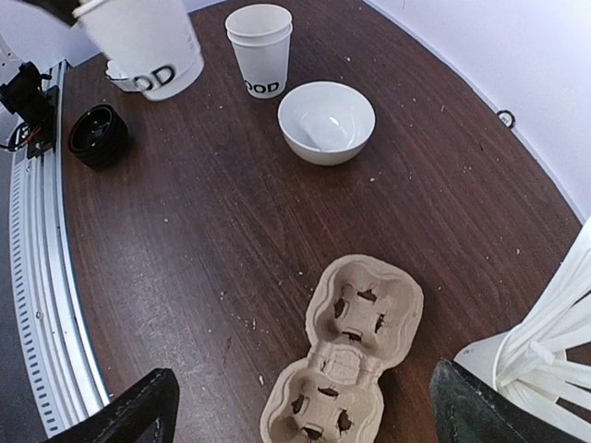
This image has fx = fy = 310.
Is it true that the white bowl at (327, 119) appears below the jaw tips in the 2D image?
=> no
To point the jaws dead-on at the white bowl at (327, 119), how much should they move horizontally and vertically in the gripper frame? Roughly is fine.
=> right: 3 cm, then up: 5 cm
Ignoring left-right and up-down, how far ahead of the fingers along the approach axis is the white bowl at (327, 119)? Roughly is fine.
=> 37 cm
